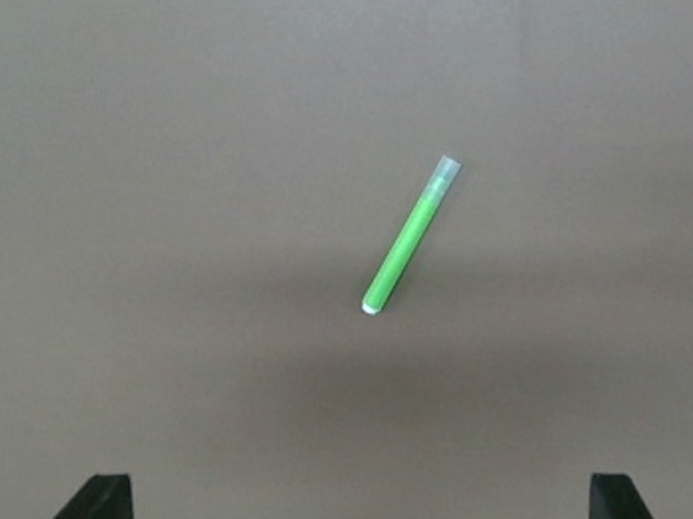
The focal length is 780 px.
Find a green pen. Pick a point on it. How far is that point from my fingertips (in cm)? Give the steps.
Where the fingertips would meet: at (363, 490), depth ≈ 16.4 cm
Green pen: at (416, 224), depth ≈ 57.8 cm
Ahead = object depth − fingertip depth = 57.8 − 16.4 = 41.4 cm
Right of the fingertips ≈ 1.4 cm
Down from the fingertips ≈ -4.3 cm
Total distance = √(ahead² + right² + down²) = √(41.4² + 1.4² + (-4.3)²) = 41.6 cm
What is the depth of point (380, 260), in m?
0.590
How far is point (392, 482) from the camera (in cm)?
62.0
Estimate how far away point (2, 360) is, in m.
0.613
